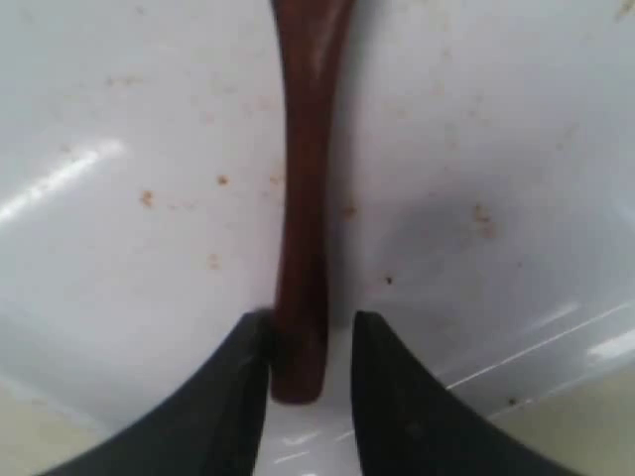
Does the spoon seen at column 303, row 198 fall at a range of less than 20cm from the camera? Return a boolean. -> true
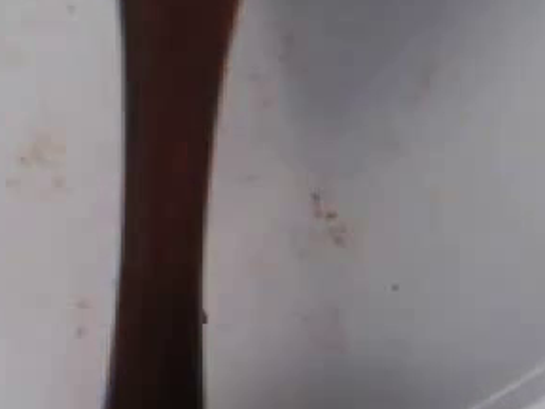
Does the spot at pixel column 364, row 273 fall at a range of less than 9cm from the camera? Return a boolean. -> false
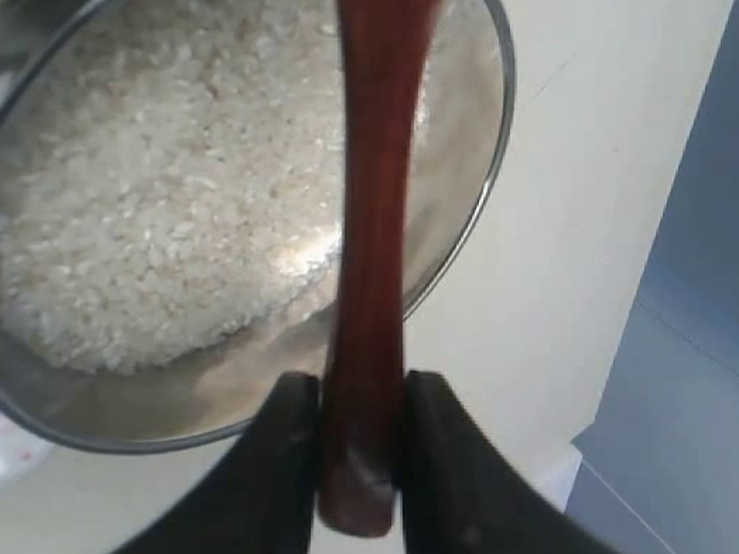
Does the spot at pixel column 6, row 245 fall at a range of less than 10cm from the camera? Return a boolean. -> false
